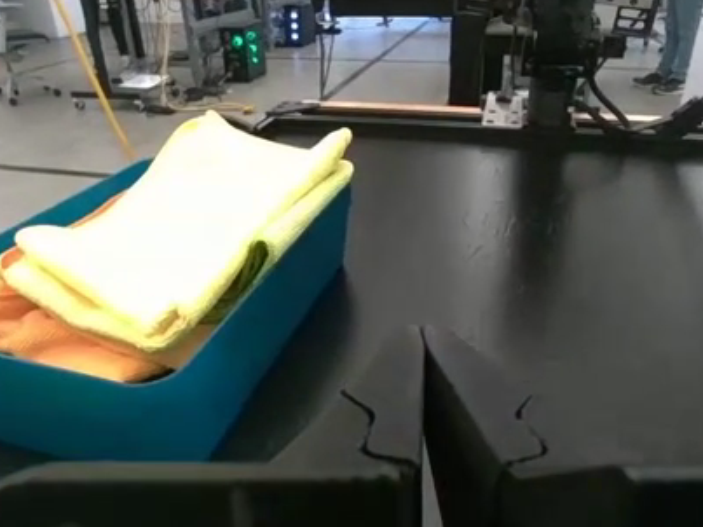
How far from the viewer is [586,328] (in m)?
0.36

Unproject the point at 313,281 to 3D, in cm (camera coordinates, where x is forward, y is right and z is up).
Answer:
(37.9, -2.5, -1.2)

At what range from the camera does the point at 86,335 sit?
31.4 centimetres

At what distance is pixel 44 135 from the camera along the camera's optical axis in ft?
12.77

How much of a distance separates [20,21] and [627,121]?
20.077ft

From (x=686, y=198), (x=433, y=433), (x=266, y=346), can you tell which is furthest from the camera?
(x=686, y=198)

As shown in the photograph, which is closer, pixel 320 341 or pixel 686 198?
pixel 320 341

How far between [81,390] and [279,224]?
13.2 cm

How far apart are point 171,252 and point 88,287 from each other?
46mm

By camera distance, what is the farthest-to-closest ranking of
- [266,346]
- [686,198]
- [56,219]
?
[686,198] → [56,219] → [266,346]

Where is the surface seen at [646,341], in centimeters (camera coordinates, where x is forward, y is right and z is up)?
(34.3, 18.2, -4.8)

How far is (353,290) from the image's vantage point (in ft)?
1.34

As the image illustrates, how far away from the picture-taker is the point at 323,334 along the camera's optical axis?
363mm

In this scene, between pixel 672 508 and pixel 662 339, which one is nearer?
pixel 672 508

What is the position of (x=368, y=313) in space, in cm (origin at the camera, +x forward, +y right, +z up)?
(38.0, 1.2, -3.3)

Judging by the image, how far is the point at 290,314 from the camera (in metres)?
0.35

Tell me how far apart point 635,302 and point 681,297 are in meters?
0.04

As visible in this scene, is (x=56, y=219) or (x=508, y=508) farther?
(x=56, y=219)

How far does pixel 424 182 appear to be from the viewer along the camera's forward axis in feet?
1.93

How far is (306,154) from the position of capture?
0.39 metres

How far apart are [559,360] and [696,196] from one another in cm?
32.0

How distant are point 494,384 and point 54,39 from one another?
6467 millimetres

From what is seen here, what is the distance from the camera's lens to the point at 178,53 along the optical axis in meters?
5.06
